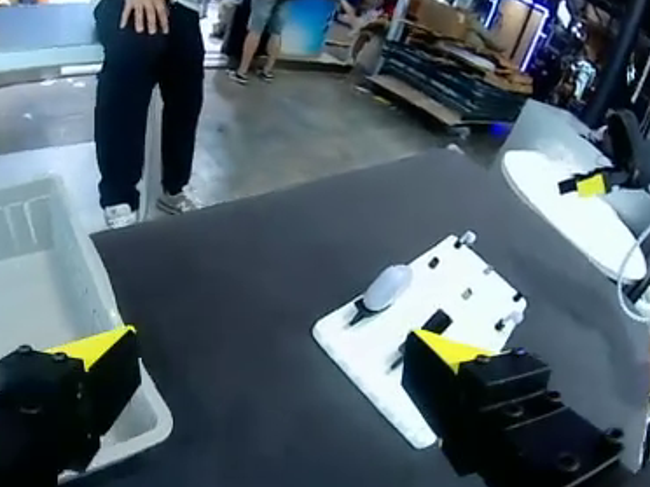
<question>Compute the depth of the case at pixel (388, 283) in camera coordinates. Roughly is fine. Say it as you would aloud.</question>
<answer>Thirteen inches</answer>
<question>How far off is point (292, 105) from whoever took this picture? Roughly is fine. Say it as you would aloud.</question>
<answer>Ninety-seven inches</answer>
<question>From this vantage point, how far off is point (502, 91)? Roughly is fine. Say it as you would aloud.</question>
<answer>One hundred nineteen inches</answer>
<question>Say the depth of point (303, 302). Roughly is fine. Say it as you would aloud.</question>
<answer>Fourteen inches</answer>
<question>How far into the scene is point (70, 240), counting from the camera? Roughly is fine. Say it as you would aloud.</question>
<answer>Nine inches</answer>
<question>what is distance of point (42, 316) to the camera
Roughly is fine. Say it as you would aloud.</question>
<answer>Nine inches</answer>
<question>distance camera point (563, 51)
Roughly is fine. Say it as you would aloud.</question>
<answer>One hundred fifty-seven inches</answer>
<question>What distance separates point (573, 274) from the camera? Roughly is fine. Say it as you would aloud.</question>
<answer>Twenty-four inches</answer>
